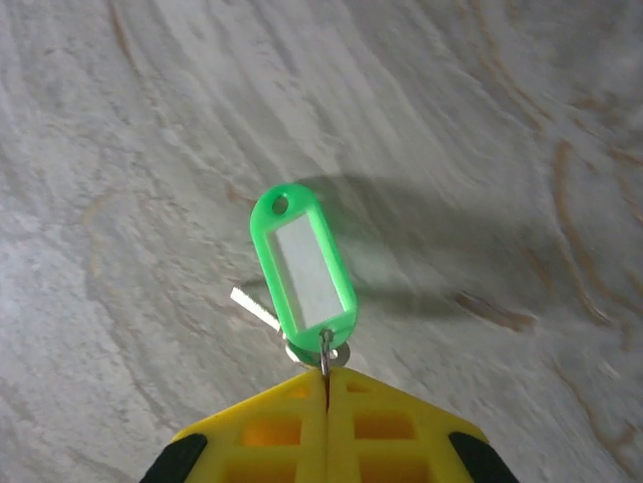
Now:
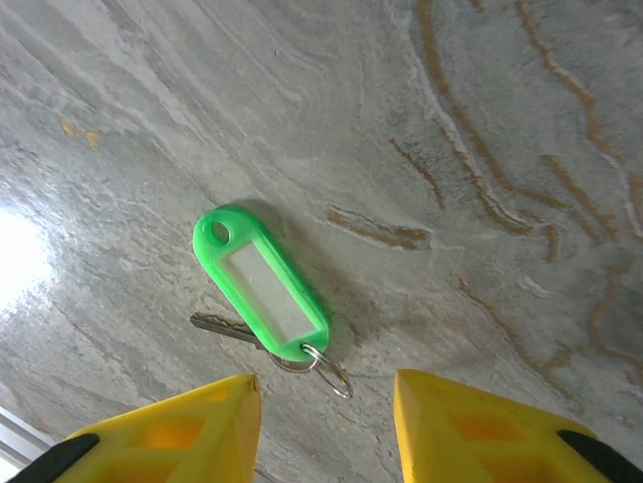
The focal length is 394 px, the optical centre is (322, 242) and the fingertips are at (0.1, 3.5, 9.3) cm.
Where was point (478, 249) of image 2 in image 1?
[572, 336]
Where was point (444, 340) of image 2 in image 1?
[531, 416]
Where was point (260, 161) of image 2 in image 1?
[409, 246]
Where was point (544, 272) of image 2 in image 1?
[619, 359]
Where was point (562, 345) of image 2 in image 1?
[628, 424]
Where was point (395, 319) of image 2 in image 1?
[492, 394]
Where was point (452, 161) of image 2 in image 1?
[562, 267]
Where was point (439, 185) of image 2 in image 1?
[549, 284]
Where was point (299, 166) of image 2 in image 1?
[442, 255]
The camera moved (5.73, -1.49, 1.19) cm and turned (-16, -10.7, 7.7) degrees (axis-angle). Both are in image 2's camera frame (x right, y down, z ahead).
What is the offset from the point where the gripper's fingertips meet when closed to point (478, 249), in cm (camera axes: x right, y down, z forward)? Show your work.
In image 1: (572, 336)
Lens distortion: small
Without the rotation = (572, 336) rotated by (16, 10.7, -7.7) degrees = (689, 186)
Disparity in x = 689 - 478 = 211 px
Pixels from centre = 689 - 322 = 367 px
Depth = (focal length * move right - pixels from centre * move ahead) / disparity = (394 * 5.73 - 367 * 1.19) / 211 = (2257.62 - 436.73) / 211 = 1820.89 / 211 = 8.6 cm
Right of the camera = (x - centre x) * depth / focal length = (478 - 322) * 8.6 / 394 = 3.4 cm
Down from the camera = (y - centre y) * depth / focal length = (249 - 242) * 8.6 / 394 = 0.2 cm
From the fingertips = (right, down, depth) - fingertips = (3.4, 0.2, 8.6) - (0.1, 3.5, 9.3) = (3.3, -3.3, -0.7) cm
If I closed now, would that point be between the fingertips? no
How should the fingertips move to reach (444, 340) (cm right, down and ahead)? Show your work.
In image 1: (531, 416)
Lens distortion: small
Without the rotation = (531, 416) rotated by (16, 10.7, -7.7) degrees = (632, 275)
Disparity in x = 632 - 444 = 188 px
Pixels from centre = 632 - 322 = 310 px
Depth = (focal length * move right - pixels from centre * move ahead) / disparity = (394 * 5.73 - 310 * 1.19) / 188 = (2257.62 - 368.9) / 188 = 1888.72 / 188 = 10.0 cm
Right of the camera = (x - centre x) * depth / focal length = (444 - 322) * 10.0 / 394 = 3.1 cm
Down from the camera = (y - centre y) * depth / focal length = (340 - 242) * 10.0 / 394 = 2.5 cm
From the fingertips = (right, down, depth) - fingertips = (3.1, 2.5, 10.0) - (0.1, 3.5, 9.3) = (3.0, -1.0, 0.7) cm
If I closed now, would that point be between the fingertips? maybe
